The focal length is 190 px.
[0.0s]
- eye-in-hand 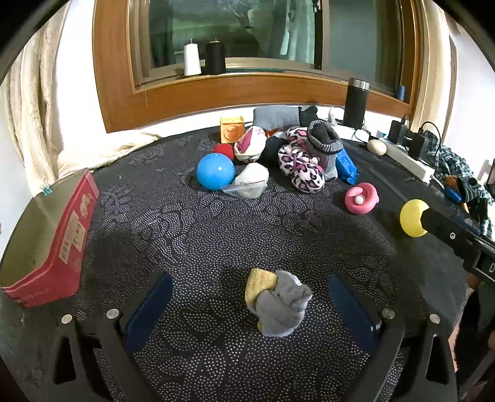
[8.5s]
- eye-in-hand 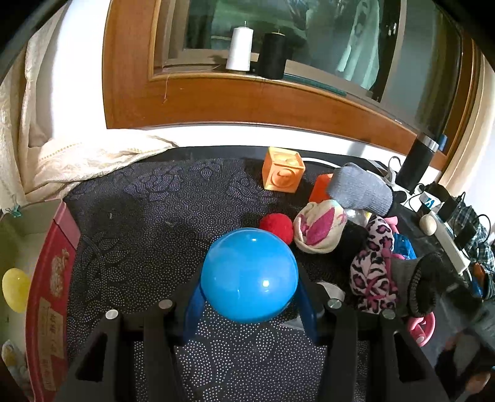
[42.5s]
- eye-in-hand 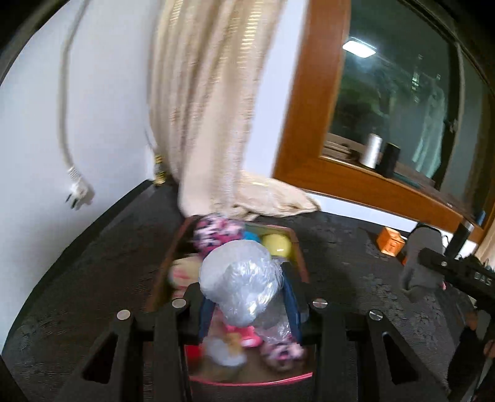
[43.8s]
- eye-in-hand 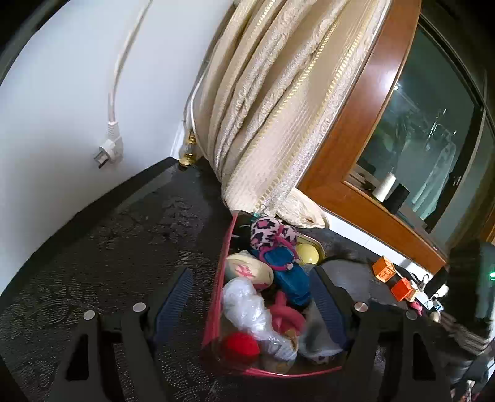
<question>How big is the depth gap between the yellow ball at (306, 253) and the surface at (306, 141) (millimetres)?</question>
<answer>52</answer>
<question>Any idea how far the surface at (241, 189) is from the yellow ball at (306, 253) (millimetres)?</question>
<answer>155</answer>
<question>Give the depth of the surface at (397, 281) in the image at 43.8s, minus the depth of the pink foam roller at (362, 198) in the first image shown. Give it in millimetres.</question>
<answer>278</answer>
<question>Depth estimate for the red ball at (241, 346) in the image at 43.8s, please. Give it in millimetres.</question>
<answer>146</answer>
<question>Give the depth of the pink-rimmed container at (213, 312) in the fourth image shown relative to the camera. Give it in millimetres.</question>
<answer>155</answer>
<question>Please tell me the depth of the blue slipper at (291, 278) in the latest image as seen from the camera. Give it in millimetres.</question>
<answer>230</answer>
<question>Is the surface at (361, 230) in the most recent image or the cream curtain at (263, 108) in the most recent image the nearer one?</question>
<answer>cream curtain at (263, 108) in the most recent image</answer>
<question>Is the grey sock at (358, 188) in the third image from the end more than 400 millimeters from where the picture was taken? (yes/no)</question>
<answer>No.</answer>
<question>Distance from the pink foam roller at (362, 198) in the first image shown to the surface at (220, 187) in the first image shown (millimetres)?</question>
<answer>191</answer>
